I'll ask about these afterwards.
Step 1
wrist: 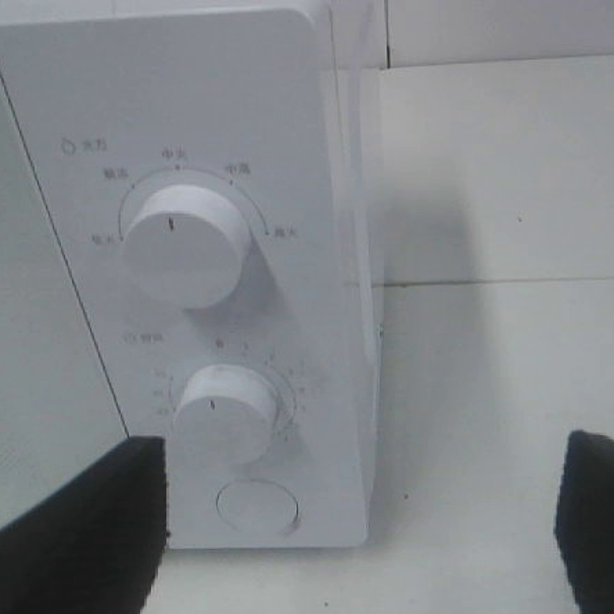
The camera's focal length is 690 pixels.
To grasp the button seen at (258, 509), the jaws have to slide left.
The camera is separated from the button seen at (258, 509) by 302 millimetres.
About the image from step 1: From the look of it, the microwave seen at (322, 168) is 213 millimetres from the camera.
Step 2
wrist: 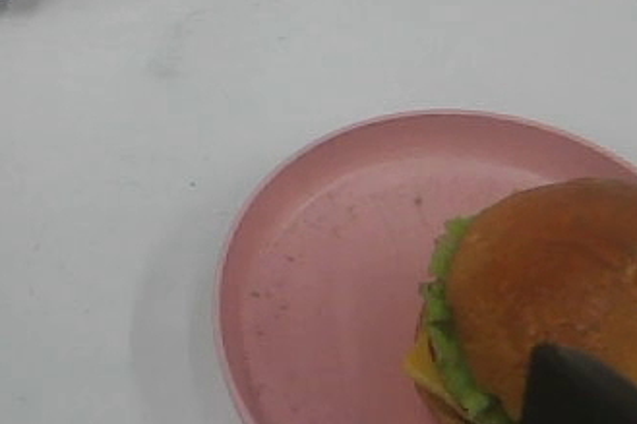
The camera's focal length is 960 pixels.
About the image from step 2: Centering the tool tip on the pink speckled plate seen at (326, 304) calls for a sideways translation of 46 millimetres to the right.
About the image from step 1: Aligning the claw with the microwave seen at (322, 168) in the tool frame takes 10 millimetres to the left and 36 millimetres up.
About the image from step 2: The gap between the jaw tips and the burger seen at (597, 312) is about 213 millimetres.
